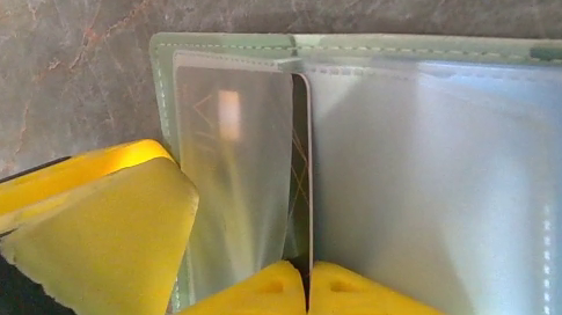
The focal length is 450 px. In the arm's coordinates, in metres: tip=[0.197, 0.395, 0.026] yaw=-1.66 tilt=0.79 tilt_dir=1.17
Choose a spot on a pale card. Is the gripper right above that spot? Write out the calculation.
Pale card: at (305, 155)
Spot straight below the gripper: (339, 270)
Gap right in the image ≈ -0.004 m
Gap up in the image ≈ 0.027 m
Image right, in the arm's axes = (cos(yaw), sin(yaw)) = (cos(-1.66), sin(-1.66)) = (-0.089, -0.996)
Image up, in the arm's axes = (-sin(yaw), cos(yaw)) = (0.996, -0.089)
Move = gap right * image right + gap up * image up = -0.004 * (-0.089, -0.996) + 0.027 * (0.996, -0.089) = (0.027, 0.002) m
Target = tip + move = (0.197, 0.395) + (0.027, 0.002) = (0.224, 0.397) m
Distance to move = sqrt(0.027^2 + 0.002^2) = 0.027 m
Lined up (within 0.02 m)? 0.027 >= 0.02, so no
